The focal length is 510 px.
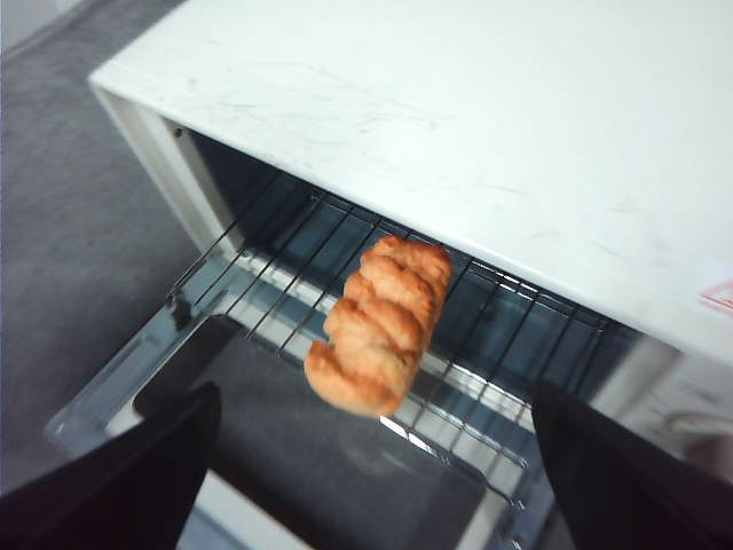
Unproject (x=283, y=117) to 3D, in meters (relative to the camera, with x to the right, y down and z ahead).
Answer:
(-0.041, -0.069, 0.230)

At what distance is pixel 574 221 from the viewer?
18.5 cm

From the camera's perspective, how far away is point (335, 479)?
13.48 inches

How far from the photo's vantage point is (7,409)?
38.9cm

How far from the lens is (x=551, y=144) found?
20.5 centimetres

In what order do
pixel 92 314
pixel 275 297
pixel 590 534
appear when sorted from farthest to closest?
pixel 92 314
pixel 275 297
pixel 590 534

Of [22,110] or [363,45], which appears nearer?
[363,45]

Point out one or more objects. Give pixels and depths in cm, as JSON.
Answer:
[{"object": "bread", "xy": [384, 321], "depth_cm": 25.7}]

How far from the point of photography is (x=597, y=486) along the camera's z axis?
9.2cm

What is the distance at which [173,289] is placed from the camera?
41.7 centimetres

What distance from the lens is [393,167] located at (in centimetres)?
20.8

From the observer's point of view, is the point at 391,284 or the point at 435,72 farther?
the point at 391,284

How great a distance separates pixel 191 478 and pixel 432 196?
131 mm

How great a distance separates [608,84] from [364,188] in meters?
0.114

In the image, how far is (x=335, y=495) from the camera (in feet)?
1.106

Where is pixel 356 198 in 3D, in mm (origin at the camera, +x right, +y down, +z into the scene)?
(-8, -30, 206)

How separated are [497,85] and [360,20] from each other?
3.29 inches

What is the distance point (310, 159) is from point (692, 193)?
5.71 inches
